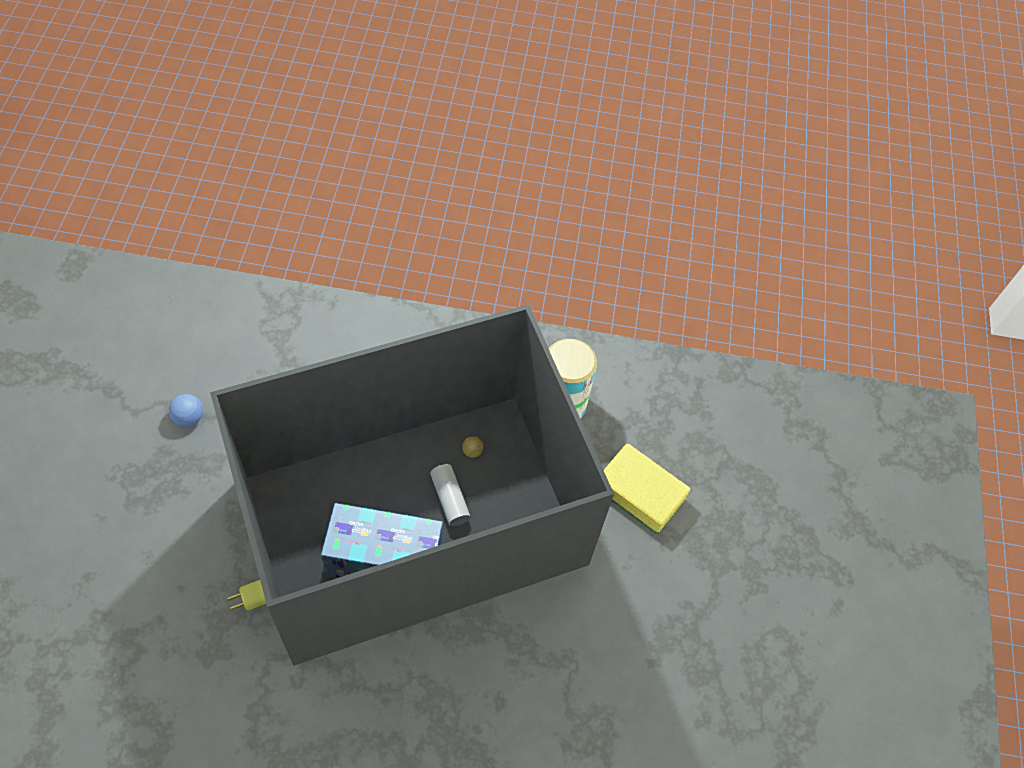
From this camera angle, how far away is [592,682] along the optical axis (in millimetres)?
1257

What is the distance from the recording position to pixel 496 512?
1356 mm

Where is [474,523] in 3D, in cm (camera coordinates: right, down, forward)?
(-4.8, 17.8, 134.6)

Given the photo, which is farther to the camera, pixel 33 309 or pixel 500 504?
pixel 33 309

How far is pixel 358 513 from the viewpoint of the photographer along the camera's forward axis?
1264 millimetres

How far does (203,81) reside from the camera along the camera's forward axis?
2.72 metres

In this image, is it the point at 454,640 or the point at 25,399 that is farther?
the point at 25,399

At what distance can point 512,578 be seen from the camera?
4.146 feet

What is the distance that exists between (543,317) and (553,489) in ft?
3.57

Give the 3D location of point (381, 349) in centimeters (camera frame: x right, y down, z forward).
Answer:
(-15.0, -4.0, 121.4)

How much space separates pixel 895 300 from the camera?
8.227 ft

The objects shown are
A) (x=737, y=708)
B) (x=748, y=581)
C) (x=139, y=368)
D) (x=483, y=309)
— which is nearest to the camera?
(x=737, y=708)

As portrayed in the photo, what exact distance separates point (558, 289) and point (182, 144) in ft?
3.31

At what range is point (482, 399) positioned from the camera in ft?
4.63

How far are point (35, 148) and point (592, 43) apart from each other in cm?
146.0

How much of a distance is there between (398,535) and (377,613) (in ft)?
0.33

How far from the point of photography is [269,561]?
1289mm

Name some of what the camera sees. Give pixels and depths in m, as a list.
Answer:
- ball (472, 446): 1.371 m
- plug (250, 596): 1.264 m
